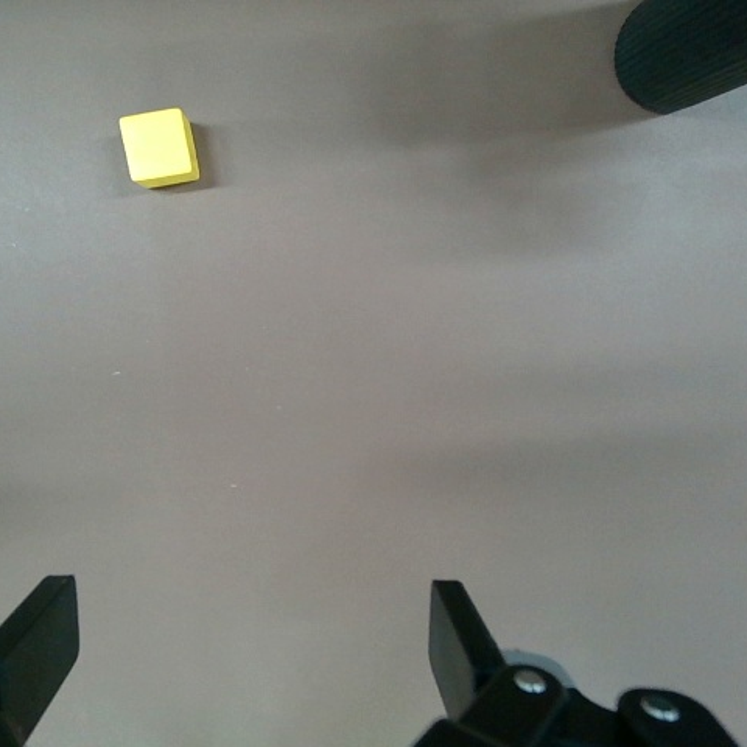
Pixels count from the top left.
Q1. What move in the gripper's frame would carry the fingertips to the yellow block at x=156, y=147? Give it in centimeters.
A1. Move 10 cm left, 20 cm up and 33 cm forward.

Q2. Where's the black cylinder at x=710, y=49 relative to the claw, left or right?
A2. Right, no doubt.

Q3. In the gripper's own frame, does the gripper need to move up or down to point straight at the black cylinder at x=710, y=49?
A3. The gripper should go up.

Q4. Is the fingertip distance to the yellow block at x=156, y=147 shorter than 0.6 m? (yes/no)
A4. Yes

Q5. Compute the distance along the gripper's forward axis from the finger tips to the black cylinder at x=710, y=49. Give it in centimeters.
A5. 24 cm forward.

